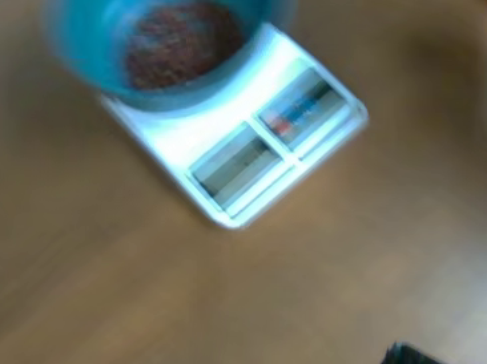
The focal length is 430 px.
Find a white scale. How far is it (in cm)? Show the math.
Position in the image: (241, 145)
Edges: (167, 172), (301, 48)
Size in the image = √((301 - 167)² + (172 - 48)²) = 183 px
True size ≈ 15.4 cm
Distance from the camera = focal length × true size / size in the image = 430 × 15.4 / 183 = 36.2 cm
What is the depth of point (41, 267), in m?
0.36
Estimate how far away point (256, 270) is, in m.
0.34
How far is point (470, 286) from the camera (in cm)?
31.2
